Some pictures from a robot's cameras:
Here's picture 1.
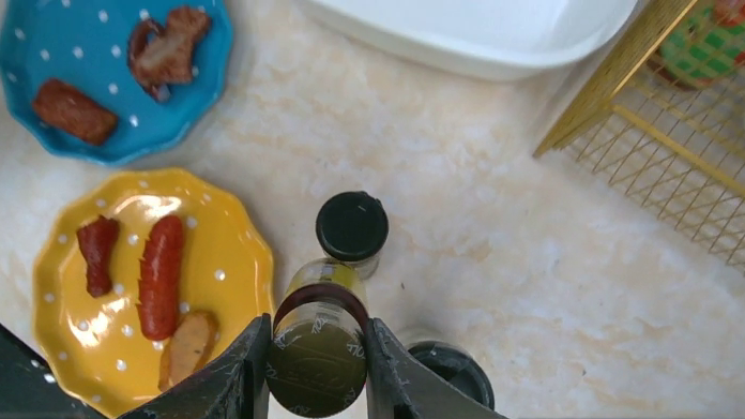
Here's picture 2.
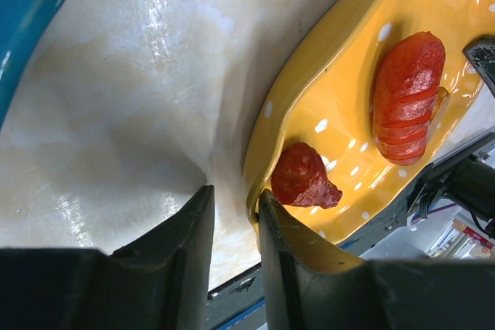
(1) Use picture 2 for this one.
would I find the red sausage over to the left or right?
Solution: Right
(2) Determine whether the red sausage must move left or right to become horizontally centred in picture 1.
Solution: Right
